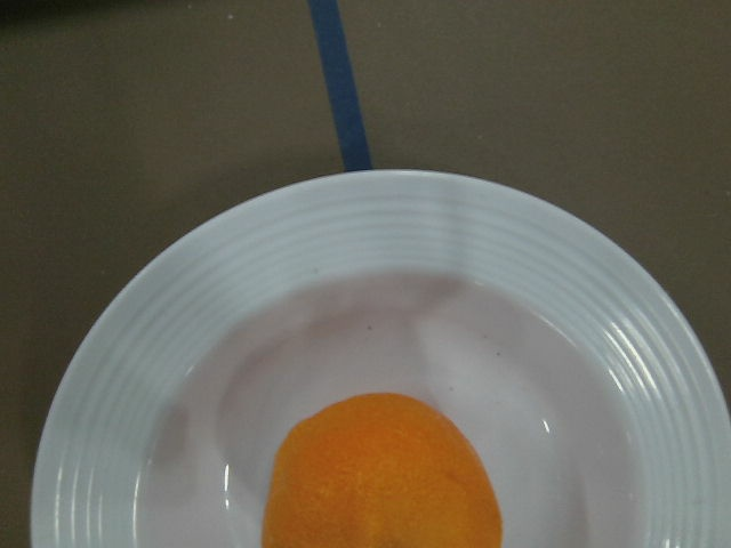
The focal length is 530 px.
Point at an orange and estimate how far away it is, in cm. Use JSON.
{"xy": [377, 473], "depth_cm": 14.1}
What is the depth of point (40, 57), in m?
0.183
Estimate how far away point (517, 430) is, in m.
0.187
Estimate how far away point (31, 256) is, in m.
0.188
